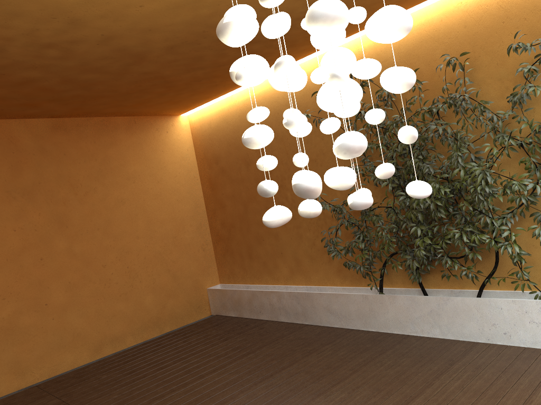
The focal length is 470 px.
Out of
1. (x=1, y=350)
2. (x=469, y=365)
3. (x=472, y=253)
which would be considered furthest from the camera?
(x=1, y=350)

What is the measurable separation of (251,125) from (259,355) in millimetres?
2877

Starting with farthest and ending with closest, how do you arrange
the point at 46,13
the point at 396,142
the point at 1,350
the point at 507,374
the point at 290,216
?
the point at 1,350, the point at 396,142, the point at 507,374, the point at 46,13, the point at 290,216

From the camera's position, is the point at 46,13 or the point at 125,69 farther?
the point at 125,69

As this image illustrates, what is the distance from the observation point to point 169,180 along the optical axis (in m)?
6.70

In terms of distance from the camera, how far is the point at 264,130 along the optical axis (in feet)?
5.20

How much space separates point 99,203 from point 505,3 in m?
4.90

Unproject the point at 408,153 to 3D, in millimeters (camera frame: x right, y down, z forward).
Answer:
(1266, -448, 4295)

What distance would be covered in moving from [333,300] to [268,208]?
5.07 feet

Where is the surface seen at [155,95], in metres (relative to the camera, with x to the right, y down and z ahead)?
(-1.35, -1.27, 5.52)

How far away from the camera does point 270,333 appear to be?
17.8 feet

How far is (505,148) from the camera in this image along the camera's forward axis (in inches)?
142

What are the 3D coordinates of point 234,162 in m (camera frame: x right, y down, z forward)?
(-0.50, -0.55, 6.43)

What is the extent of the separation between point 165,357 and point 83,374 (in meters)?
0.91

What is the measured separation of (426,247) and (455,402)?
1.53 metres

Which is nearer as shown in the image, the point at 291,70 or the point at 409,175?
the point at 291,70

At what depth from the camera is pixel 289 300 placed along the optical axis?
5.68 m

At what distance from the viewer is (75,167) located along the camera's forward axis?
5.82m

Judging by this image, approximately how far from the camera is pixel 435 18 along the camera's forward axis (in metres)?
4.15

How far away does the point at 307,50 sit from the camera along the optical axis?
4.88m

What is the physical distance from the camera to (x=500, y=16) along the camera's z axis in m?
3.77

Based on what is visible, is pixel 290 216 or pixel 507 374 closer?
pixel 290 216

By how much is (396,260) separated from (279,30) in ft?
11.3
